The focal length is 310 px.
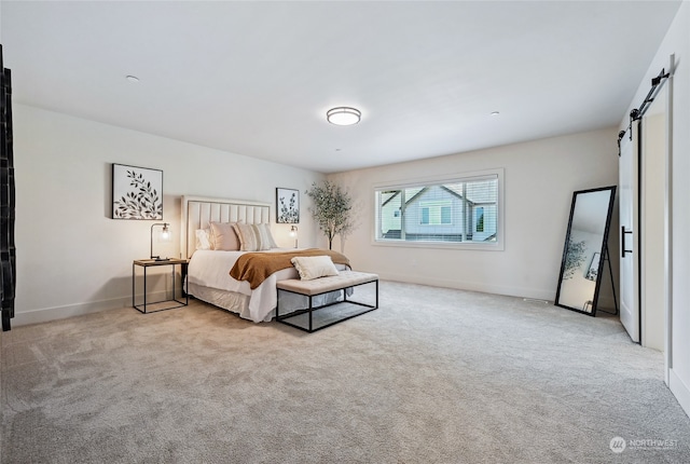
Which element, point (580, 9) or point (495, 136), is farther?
point (495, 136)

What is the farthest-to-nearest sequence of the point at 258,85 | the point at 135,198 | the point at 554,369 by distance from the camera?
1. the point at 135,198
2. the point at 258,85
3. the point at 554,369

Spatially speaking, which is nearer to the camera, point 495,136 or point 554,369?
point 554,369

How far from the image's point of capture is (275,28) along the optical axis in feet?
6.77

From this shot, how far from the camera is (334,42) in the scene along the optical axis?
2199 millimetres

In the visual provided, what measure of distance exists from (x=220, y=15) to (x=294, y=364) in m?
2.46

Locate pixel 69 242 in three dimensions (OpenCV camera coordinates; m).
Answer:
(-3.29, 0.12, 3.66)

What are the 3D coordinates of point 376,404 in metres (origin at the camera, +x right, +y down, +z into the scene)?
(0.19, 1.03, 1.84)

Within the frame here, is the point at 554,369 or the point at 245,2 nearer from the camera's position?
the point at 245,2

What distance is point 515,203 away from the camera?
4770 millimetres

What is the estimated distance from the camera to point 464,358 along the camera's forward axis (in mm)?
2479

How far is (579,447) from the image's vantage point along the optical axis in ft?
4.85

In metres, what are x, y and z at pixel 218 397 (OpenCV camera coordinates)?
(-0.78, 1.02, 1.90)

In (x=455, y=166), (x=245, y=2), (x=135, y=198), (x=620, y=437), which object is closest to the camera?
(x=620, y=437)

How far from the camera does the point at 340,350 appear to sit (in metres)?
2.65

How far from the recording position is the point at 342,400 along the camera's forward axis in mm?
1876

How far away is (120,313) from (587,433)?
454 cm

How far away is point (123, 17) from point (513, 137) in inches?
179

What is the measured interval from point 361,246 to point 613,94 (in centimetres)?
461

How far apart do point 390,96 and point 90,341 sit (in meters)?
3.67

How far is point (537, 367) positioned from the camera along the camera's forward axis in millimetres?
2330

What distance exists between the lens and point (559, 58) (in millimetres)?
2410

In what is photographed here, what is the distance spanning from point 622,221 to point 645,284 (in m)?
0.94
